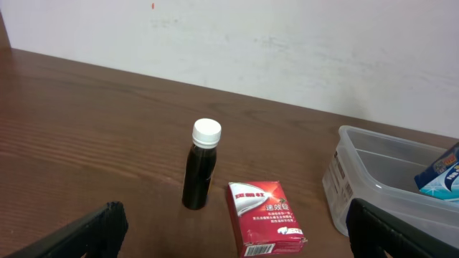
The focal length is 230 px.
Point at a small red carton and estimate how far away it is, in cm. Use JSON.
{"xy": [268, 233], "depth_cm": 24.4}
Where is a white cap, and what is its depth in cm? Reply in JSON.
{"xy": [208, 127], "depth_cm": 23.9}
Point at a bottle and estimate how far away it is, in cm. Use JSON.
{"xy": [201, 160], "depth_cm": 25.0}
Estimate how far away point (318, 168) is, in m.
0.42
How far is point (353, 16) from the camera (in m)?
0.49
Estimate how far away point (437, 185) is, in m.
0.32
